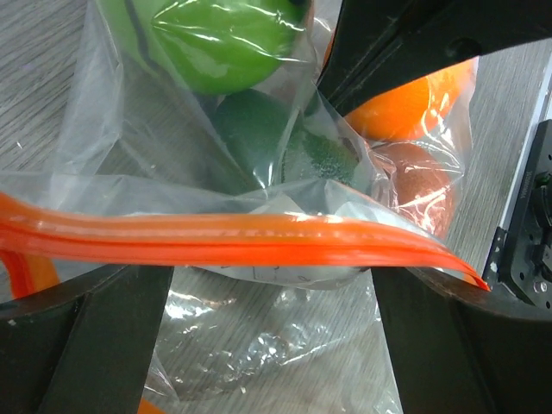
How far does the surface at x=40, y=76 sit from the surface at x=501, y=336?

~18.2 centimeters.

Where along the depth axis is the surface at x=308, y=22, counting from the camera?

~12.1 centimeters.

Give me the depth of the surface at x=404, y=302.

~11.1 centimeters.

Judging from the image, how far is the surface at x=458, y=297 from the surface at x=308, y=22?

~10.3 centimeters.

Distance from camera: which is greater, the surface at x=161, y=21 or the surface at x=491, y=84?

The surface at x=491, y=84.

What is the depth value of the surface at x=458, y=297?

~8.4 centimeters.

Let me check the distance from the surface at x=491, y=84 to the surface at x=404, y=302.

~30.6 centimeters.

Give me the range from the camera to the surface at x=40, y=76.

~14.2 centimeters.

